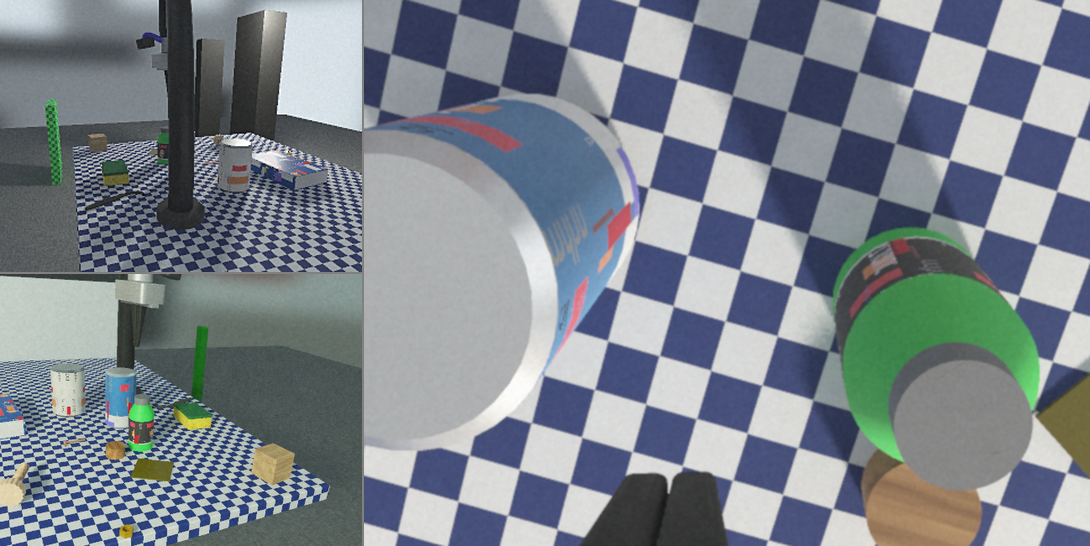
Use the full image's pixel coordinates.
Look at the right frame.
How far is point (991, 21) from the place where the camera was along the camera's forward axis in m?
0.300

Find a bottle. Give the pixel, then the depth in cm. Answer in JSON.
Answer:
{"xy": [934, 359], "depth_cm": 22.2}

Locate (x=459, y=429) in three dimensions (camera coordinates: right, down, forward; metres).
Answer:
(-0.054, 0.031, 0.208)

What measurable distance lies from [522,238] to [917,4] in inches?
6.18

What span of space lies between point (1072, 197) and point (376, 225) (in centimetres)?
20.7

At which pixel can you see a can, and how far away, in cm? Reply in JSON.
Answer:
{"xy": [430, 265], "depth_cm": 20.0}

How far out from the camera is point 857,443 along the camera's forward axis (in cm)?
33.3

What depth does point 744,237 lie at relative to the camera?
320 millimetres

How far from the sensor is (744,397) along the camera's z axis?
0.332 m

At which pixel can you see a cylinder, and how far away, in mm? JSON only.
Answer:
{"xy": [917, 513], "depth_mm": 316}

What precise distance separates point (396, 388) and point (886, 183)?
0.165 m

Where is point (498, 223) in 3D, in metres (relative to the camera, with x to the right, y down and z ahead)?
(-0.044, -0.010, 0.198)

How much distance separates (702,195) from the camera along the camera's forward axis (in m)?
0.318

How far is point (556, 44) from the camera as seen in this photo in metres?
0.310

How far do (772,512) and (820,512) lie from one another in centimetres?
1.6

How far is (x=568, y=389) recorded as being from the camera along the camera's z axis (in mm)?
335

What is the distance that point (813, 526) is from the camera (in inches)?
13.42
